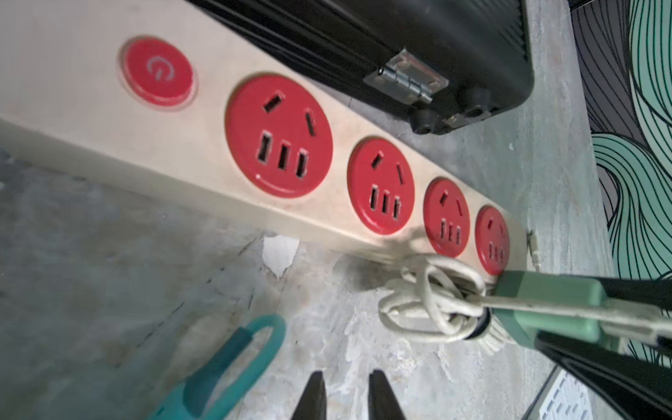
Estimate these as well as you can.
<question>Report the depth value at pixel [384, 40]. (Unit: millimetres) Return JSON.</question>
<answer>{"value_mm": 109}</answer>
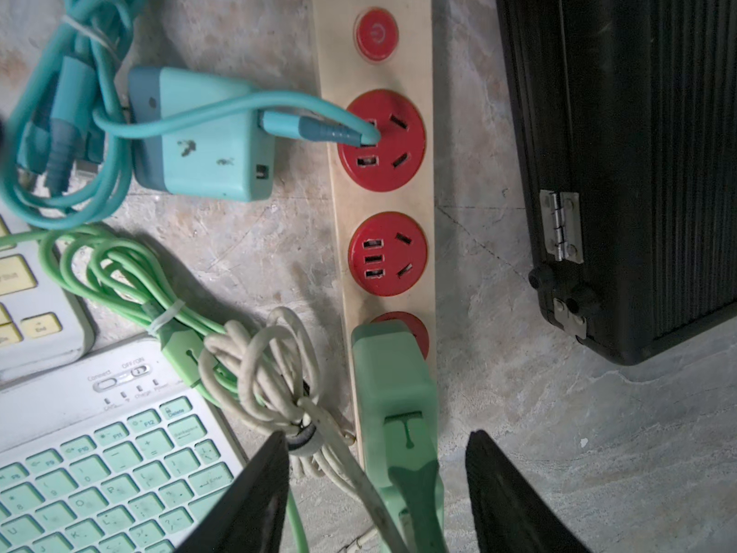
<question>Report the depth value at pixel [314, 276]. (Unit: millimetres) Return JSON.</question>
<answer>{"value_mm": 168}</answer>
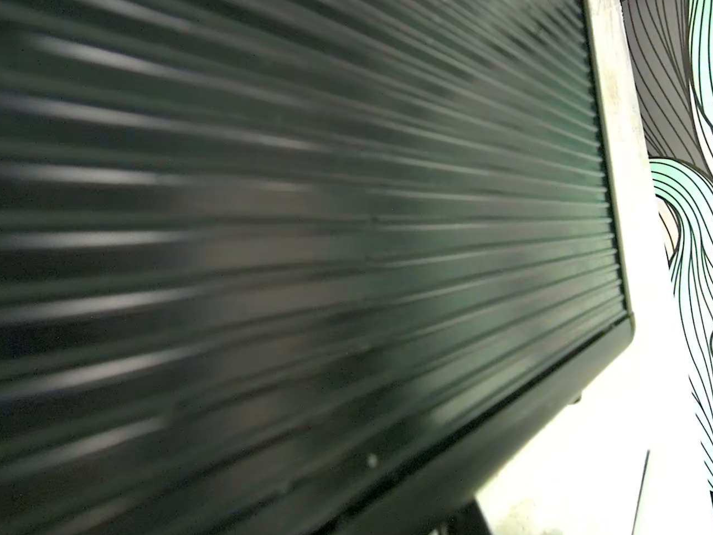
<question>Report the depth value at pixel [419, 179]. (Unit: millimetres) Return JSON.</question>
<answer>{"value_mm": 69}</answer>
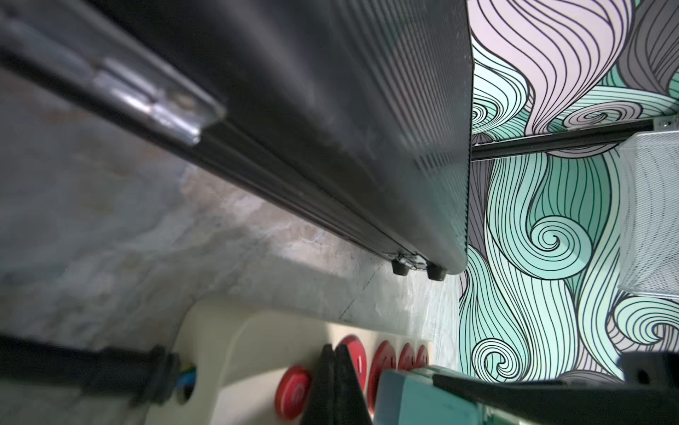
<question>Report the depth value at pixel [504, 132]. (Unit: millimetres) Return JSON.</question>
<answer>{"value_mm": 578}</answer>
